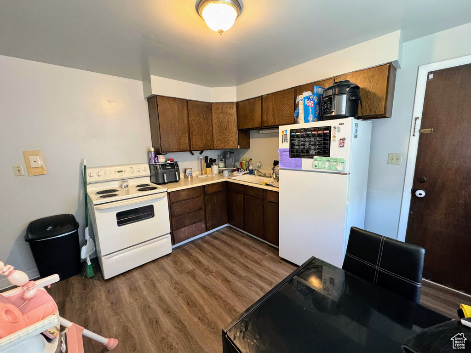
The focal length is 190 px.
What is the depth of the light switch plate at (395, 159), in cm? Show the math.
Edge pixels: (387, 158), (401, 158)
Actual size ~ 14.9 cm
Size in pixels = 401 - 387 = 14 px
Distance from the camera = focal length * actual size / size in pixels = 190 * 14.9 / 14 = 202.2 cm
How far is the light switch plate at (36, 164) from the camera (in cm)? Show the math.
Edge pixels: (32, 150), (37, 175)
Actual size ~ 27.5 cm
Size in pixels = sqrt((37 - 32)**2 + (175 - 150)**2) = 25 px
Distance from the camera = focal length * actual size / size in pixels = 190 * 27.5 / 25 = 209.0 cm
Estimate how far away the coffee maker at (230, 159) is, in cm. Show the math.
Edge pixels: (228, 150), (229, 168)
Actual size ~ 33.1 cm
Size in pixels = sqrt((229 - 228)**2 + (168 - 150)**2) = 18 px
Distance from the camera = focal length * actual size / size in pixels = 190 * 33.1 / 18 = 349.4 cm
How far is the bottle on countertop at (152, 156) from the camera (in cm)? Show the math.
Edge pixels: (150, 146), (152, 163)
Actual size ~ 24.6 cm
Size in pixels = sqrt((152 - 150)**2 + (163 - 146)**2) = 17 px
Distance from the camera = focal length * actual size / size in pixels = 190 * 24.6 / 17 = 274.9 cm
